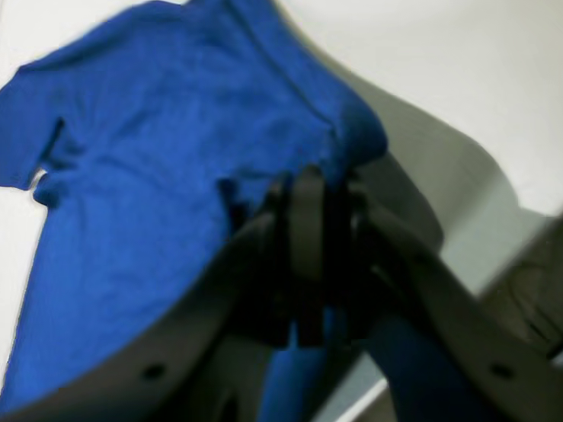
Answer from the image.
> In this picture, how far from the camera is pixel (471, 343)? Use cm. Just the number.
5.8
> From this vantage point, how far off is pixel (370, 25)? Use cm. Just the number.
17.7
> From where the camera stands, is pixel (546, 126) or pixel (417, 126) closer?
pixel (546, 126)
> Guess how far pixel (449, 123) is from the lens. Use cm. Just the number.
14.8
> Pixel (419, 90) is how far from the camera? Use cm. Just the number.
15.8
> Pixel (433, 264) is how far from the camera? Use cm. Just the number.
7.8
